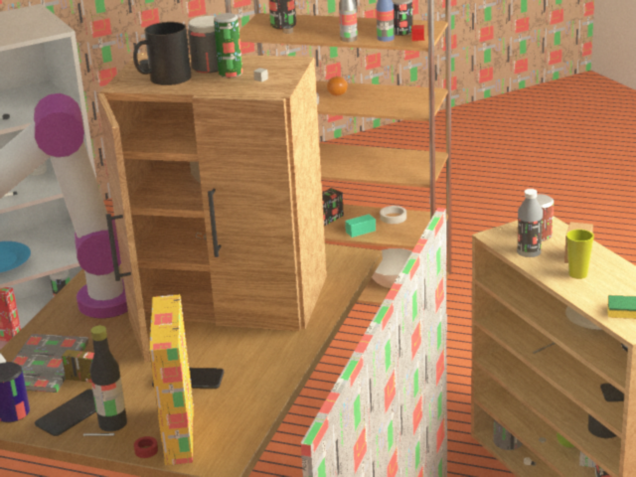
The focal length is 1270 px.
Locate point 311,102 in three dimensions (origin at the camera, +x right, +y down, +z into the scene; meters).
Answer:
(-0.015, -0.308, 2.893)

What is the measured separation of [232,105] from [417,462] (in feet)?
3.491

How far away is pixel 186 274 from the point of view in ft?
10.410

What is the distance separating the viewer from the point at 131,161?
2.935 meters

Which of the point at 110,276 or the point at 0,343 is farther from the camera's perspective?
the point at 0,343

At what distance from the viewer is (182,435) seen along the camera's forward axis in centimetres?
250.1

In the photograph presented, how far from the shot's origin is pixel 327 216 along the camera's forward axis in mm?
4494

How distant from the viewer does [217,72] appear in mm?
2843

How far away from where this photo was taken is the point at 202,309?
3.021 m

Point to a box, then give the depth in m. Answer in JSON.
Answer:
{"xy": [78, 365], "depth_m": 2.790}

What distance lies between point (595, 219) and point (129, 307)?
2.525m

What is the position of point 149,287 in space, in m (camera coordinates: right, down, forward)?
(-0.410, 0.120, 3.101)

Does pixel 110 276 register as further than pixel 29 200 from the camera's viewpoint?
No

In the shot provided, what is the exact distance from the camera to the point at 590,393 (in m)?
3.252

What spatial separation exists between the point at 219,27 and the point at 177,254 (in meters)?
0.555

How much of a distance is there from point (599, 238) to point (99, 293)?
239.8cm

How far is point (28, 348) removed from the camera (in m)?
2.918

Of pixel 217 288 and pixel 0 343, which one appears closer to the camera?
pixel 217 288
